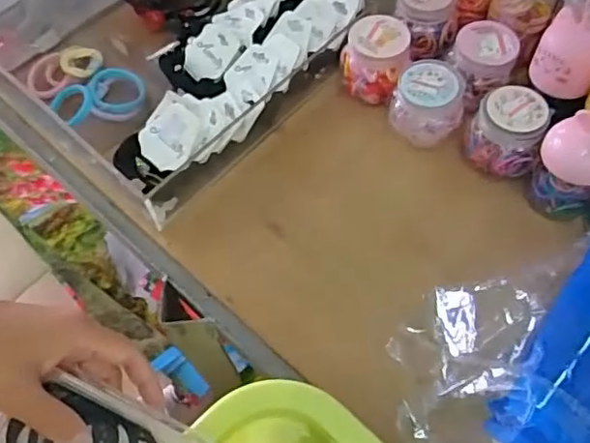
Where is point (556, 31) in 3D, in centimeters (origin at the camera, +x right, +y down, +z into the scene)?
(19.9, -14.4, 43.9)

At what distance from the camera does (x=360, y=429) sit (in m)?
0.366

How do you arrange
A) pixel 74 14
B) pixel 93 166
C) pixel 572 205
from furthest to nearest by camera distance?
pixel 74 14 → pixel 93 166 → pixel 572 205

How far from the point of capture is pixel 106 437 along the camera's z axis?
33.8cm

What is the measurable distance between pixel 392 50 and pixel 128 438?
36.1 cm

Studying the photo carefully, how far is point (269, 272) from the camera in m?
0.466

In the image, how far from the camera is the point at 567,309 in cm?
35.6

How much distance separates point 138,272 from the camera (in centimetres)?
102.0

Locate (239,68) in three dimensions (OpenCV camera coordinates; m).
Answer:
(-0.050, -0.137, 0.518)

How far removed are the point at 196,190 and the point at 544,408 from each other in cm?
31.1

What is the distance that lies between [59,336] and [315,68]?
0.346m

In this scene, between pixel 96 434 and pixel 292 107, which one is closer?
pixel 96 434

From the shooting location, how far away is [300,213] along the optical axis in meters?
0.489

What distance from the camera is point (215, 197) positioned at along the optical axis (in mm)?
493

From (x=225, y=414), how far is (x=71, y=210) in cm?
84.8

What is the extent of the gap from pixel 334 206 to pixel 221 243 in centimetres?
10.0

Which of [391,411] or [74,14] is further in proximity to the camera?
[74,14]

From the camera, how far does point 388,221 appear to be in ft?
1.584

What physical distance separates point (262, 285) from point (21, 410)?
0.199 m

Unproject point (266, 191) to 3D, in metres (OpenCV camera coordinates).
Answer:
(-0.025, -0.025, 0.496)

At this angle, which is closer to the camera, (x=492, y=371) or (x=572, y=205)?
(x=492, y=371)

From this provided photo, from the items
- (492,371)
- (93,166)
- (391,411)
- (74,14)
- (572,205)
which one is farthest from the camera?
(74,14)

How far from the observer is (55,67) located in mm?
563
